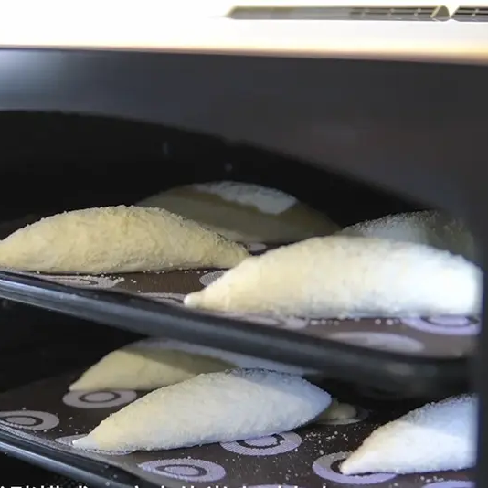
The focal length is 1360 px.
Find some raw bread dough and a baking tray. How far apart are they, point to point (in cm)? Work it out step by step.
Raw bread dough: at (348, 280), depth ≈ 75.2 cm
Baking tray: at (164, 313), depth ≈ 80.1 cm
Difference in the image plane ≈ 10.4 cm
Depth difference = 80.1 − 75.2 = 4.9 cm
Distance = √(difference in the image plane² + depth difference²) = √(10.4² + 4.9²) = 11.5 cm
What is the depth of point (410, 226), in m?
0.858
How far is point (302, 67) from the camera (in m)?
0.694
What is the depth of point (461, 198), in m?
0.651
